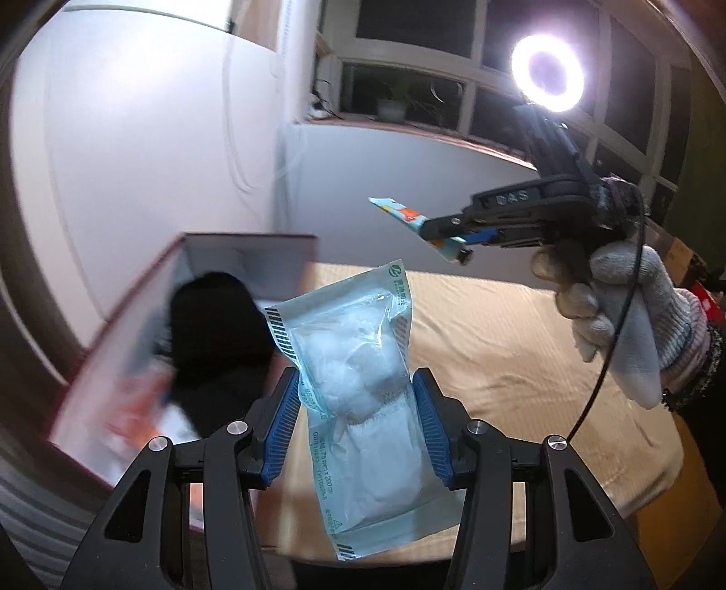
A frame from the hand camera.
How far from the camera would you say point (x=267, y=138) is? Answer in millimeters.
544 mm

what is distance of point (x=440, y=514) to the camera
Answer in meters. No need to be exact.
0.09 m

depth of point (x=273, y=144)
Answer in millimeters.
592 mm

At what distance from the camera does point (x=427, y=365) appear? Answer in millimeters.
309 mm

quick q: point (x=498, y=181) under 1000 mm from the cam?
yes

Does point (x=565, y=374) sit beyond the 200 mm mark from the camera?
yes

